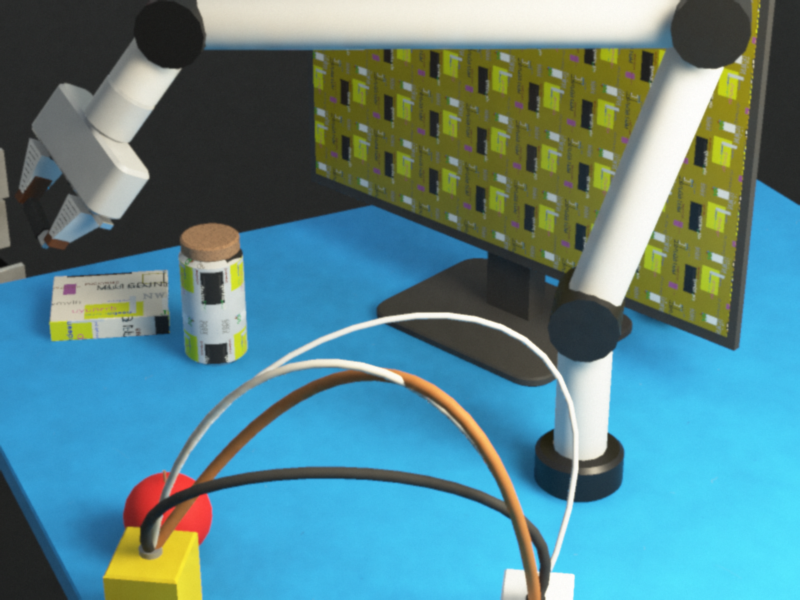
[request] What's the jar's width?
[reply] Approximately 0.06 m.
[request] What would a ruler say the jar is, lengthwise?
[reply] Roughly 0.14 m at its longest.
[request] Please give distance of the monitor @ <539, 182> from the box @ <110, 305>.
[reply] Somewhere around 0.45 m.
